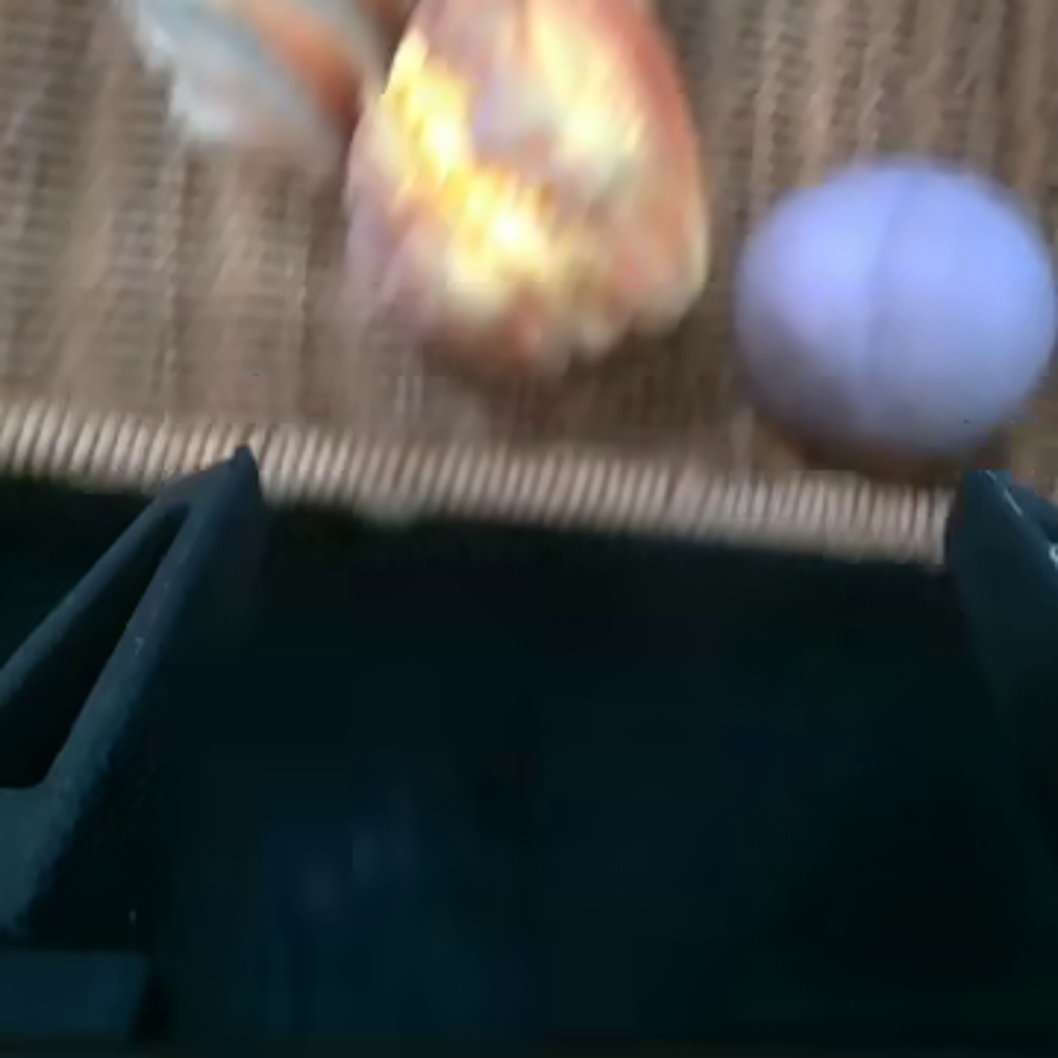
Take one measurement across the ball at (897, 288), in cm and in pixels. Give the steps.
Physical size ≈ 6.2 cm
Edge pixels: (897, 163), (897, 454)
Size in the image = 454 - 163 = 291 px
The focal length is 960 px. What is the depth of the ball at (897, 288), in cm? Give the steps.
Distance = focal length * physical size / size in the image = 960 * 6.2 / 291 = 20.5 cm
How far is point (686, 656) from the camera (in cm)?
24.3
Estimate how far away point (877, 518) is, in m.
0.18
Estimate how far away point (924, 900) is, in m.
0.25
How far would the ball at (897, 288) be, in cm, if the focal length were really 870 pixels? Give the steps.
Distance = focal length * physical size / size in the image = 870 * 6.2 / 291 = 18.5 cm
